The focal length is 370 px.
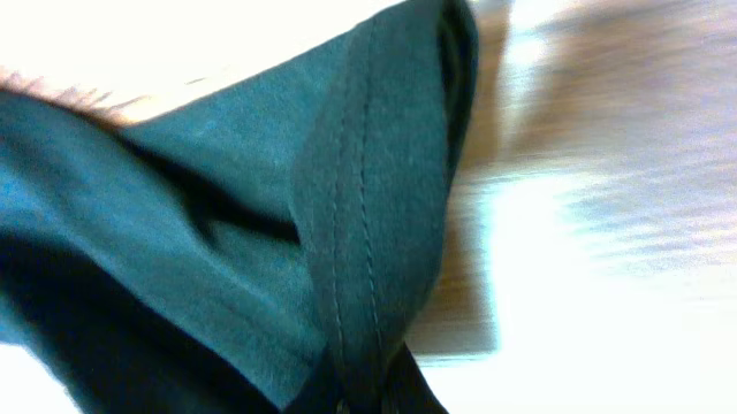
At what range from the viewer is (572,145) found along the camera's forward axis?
96mm

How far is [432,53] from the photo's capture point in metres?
0.083

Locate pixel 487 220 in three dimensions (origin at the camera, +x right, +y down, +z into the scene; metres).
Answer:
(0.037, 0.005, 0.114)

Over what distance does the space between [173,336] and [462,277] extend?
0.435ft

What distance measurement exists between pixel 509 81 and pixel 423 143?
3.1 cm

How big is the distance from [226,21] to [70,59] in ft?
0.247

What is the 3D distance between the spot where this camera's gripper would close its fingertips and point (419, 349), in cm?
6.3

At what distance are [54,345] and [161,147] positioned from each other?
119 mm

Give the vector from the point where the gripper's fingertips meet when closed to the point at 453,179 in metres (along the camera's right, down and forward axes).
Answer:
(0.026, -0.042, 0.017)

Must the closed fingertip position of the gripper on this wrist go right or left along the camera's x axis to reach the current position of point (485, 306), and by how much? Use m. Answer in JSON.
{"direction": "right", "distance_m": 0.042}

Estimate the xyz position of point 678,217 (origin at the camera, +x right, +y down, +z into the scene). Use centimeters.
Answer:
(8.1, 0.3, 9.6)

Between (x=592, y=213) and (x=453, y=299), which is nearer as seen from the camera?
(x=592, y=213)

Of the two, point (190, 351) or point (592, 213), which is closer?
point (592, 213)

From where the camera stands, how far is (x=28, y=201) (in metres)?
0.167

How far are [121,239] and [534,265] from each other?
0.527 feet

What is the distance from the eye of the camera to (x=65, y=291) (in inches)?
7.17

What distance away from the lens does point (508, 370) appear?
5.46 inches

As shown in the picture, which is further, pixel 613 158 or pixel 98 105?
pixel 98 105

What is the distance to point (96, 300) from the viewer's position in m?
0.179

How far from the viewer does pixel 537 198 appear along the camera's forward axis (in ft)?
0.347

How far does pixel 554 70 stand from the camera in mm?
90

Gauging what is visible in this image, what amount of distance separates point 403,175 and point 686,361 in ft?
0.358

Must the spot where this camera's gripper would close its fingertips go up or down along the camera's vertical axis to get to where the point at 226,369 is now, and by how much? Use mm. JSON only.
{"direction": "down", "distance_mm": 37}

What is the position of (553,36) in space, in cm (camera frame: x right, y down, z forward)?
(4.4, -4.0, 8.7)

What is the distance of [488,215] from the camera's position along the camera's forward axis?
0.113 meters

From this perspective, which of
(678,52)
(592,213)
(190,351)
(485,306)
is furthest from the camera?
(190,351)

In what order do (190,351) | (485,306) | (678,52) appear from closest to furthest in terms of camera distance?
(678,52) < (485,306) < (190,351)
